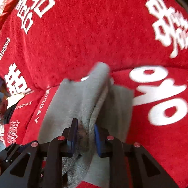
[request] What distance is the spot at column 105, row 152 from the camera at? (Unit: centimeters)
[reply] Approx. 6 centimeters
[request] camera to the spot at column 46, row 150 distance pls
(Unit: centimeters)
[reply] Approx. 6 centimeters
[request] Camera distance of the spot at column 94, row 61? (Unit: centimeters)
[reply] Approx. 25 centimeters
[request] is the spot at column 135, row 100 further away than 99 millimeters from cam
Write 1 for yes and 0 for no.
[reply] 1
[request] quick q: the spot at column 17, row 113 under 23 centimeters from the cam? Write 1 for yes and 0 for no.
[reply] 0
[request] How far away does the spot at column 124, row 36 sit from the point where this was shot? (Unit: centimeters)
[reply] Approx. 17 centimeters
